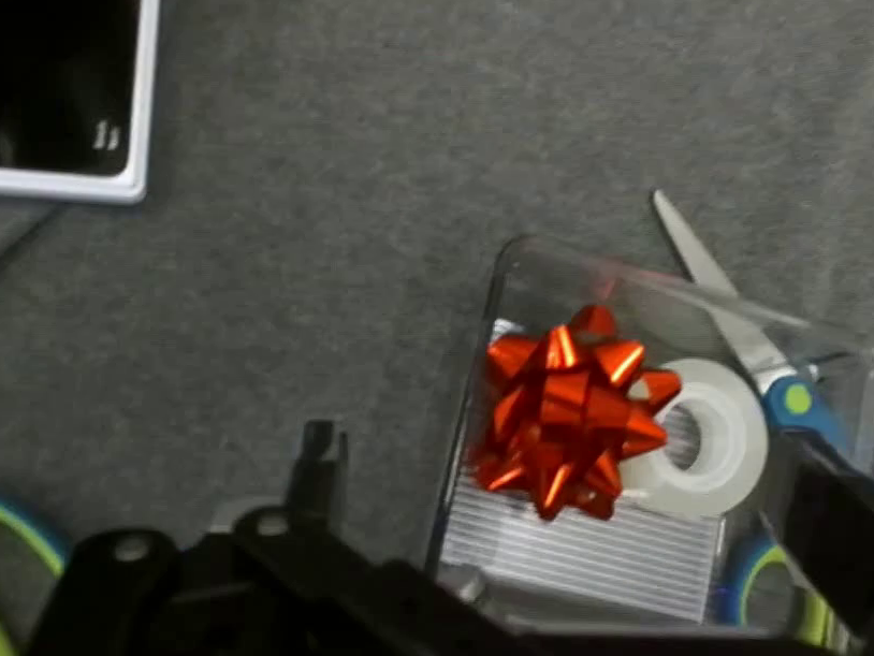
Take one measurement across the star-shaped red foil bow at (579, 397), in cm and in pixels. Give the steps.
Actual size ~ 6.8 cm
Edges: (563, 508), (593, 304)
Size in the image = sqrt((593 - 563)**2 + (508 - 304)**2) = 206 px
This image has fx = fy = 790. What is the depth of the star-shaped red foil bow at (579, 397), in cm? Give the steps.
Depth = focal length * actual size / size in the image = 790 * 6.8 / 206 = 26.1 cm
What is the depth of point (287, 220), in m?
0.268
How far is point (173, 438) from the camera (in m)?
0.252
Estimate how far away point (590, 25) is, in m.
0.302
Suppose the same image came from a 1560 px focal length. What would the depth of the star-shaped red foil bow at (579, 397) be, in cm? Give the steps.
Depth = focal length * actual size / size in the image = 1560 * 6.8 / 206 = 51.5 cm
